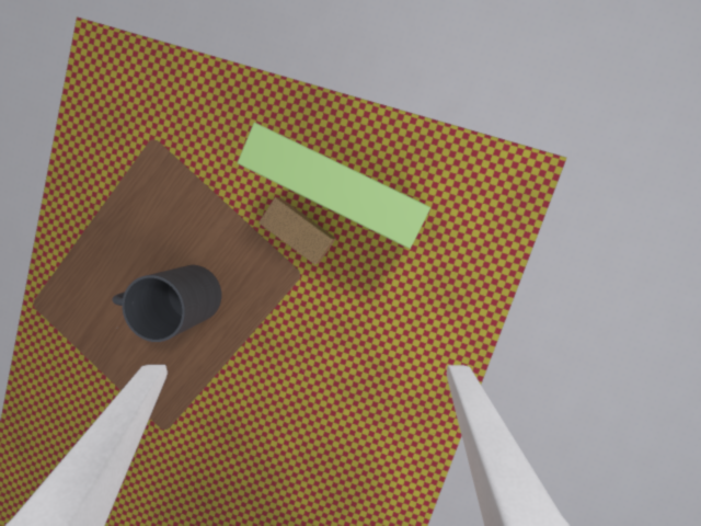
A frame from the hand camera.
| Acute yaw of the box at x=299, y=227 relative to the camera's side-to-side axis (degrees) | 35 |
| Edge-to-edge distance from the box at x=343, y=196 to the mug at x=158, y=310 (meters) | 0.19 |
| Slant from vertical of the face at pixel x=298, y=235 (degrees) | 90 |
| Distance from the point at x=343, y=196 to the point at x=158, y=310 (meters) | 0.39 |
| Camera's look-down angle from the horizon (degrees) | 78 |
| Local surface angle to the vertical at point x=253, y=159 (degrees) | 90 |
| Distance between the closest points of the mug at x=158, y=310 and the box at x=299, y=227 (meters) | 0.11 |
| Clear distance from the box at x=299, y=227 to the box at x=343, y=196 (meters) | 0.04 |
